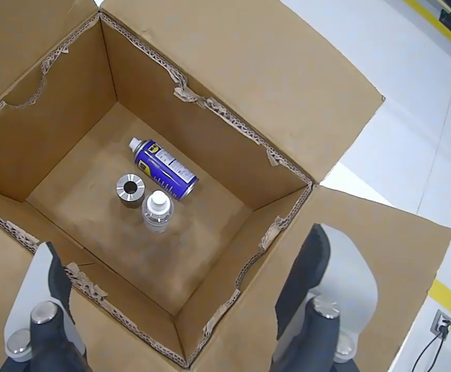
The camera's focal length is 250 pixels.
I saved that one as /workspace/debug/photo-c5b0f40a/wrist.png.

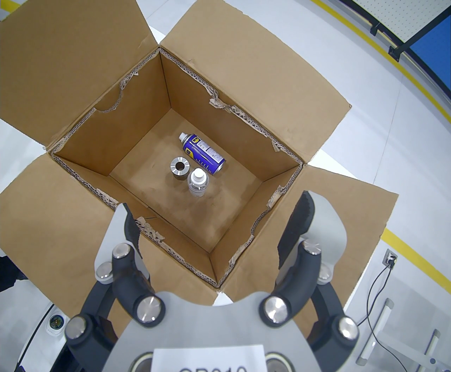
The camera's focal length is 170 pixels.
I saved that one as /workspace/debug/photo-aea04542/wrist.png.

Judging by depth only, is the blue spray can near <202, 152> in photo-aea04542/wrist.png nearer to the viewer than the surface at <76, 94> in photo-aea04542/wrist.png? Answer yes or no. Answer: no
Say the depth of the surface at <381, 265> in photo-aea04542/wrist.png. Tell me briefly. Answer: It's 1.116 m away.
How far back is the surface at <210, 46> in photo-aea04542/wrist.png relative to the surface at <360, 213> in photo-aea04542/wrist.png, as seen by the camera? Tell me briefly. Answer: Depth difference is 0.057 m.
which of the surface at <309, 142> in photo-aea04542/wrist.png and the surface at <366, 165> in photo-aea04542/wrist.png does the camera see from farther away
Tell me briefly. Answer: Probably the surface at <366, 165> in photo-aea04542/wrist.png.
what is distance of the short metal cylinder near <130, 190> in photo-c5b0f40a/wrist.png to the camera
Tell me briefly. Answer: Around 0.347 m.
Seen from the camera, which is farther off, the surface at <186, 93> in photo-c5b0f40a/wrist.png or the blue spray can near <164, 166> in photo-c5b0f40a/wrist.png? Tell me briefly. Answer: My answer is the blue spray can near <164, 166> in photo-c5b0f40a/wrist.png.
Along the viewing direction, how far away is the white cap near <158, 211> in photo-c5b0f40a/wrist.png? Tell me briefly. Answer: About 0.272 m.
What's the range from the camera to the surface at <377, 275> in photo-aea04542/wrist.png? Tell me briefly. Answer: 1.098 m or so.
